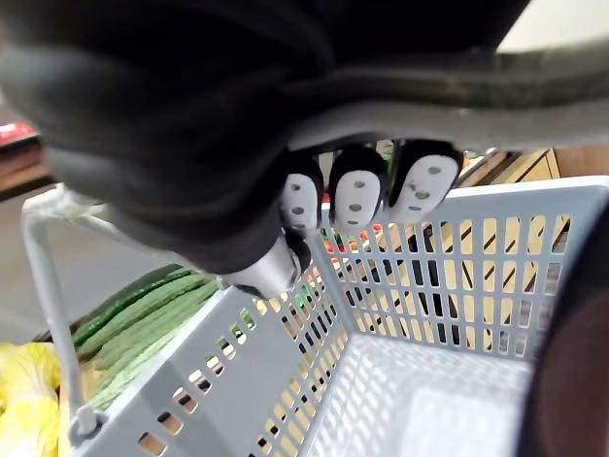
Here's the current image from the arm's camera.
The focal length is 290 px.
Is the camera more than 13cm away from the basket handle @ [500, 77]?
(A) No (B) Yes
(A) No
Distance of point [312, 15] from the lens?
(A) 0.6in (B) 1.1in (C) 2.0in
(C) 2.0in
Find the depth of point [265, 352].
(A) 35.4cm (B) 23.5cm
(B) 23.5cm
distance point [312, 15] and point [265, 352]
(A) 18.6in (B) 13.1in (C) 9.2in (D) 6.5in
(C) 9.2in
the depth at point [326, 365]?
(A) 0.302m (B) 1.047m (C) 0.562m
(A) 0.302m
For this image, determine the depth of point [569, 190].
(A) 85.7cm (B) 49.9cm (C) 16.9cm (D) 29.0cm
(C) 16.9cm
